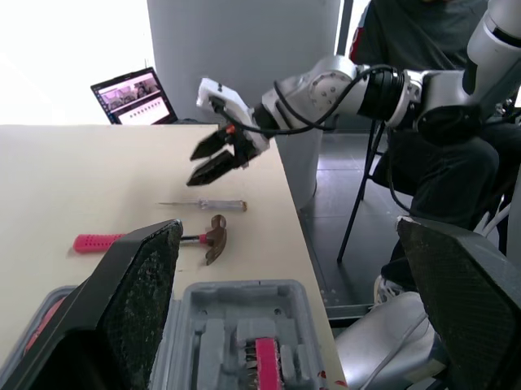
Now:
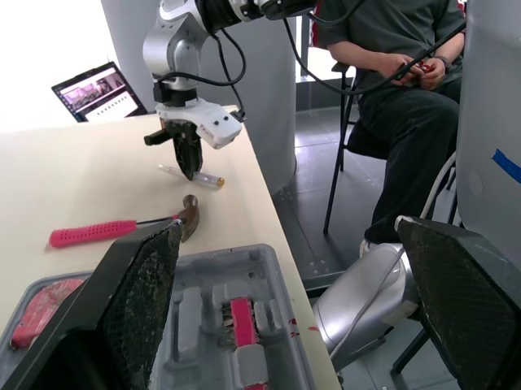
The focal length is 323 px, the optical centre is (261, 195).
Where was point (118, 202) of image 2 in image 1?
[145, 213]
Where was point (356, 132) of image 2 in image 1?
[383, 164]
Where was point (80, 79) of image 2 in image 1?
[118, 81]
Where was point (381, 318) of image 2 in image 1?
[404, 374]
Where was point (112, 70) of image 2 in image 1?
[150, 75]
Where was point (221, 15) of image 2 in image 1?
moved
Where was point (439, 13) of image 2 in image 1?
hidden
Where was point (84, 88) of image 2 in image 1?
[121, 90]
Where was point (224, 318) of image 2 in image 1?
[247, 358]
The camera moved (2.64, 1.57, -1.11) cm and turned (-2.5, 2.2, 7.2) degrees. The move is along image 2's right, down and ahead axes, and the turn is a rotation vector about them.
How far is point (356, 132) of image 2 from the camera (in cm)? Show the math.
In image 1: (383, 164)
Lens distortion: small
Corrected for the turn = (383, 164) rotated by (2.5, -2.2, -7.2) degrees = (364, 136)
Parallax in x = 364 - 356 = 8 px, too small to triangulate
Estimated depth ≈ 114.9 cm
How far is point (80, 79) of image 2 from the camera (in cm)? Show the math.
In image 1: (118, 81)
Lens distortion: small
Corrected for the turn = (118, 81) rotated by (2.5, -2.2, -7.2) degrees = (86, 83)
Parallax in x = 86 - 80 = 6 px, too small to triangulate
Estimated depth ≈ 90.8 cm
